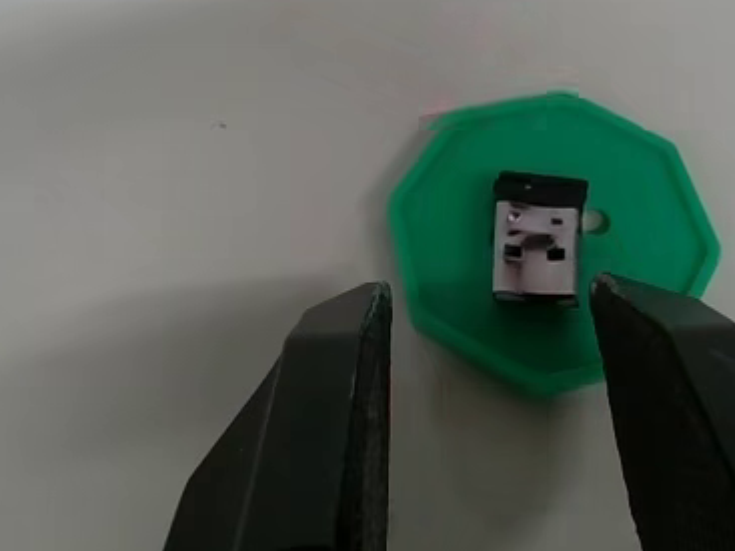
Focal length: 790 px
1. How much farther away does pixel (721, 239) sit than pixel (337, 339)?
roughly 4.4 cm
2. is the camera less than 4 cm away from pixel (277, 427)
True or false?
false
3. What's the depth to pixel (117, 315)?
roughly 12.5 cm
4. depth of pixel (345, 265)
roughly 12.5 cm
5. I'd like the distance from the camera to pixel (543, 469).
roughly 10.7 cm
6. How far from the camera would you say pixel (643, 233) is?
roughly 12.0 cm
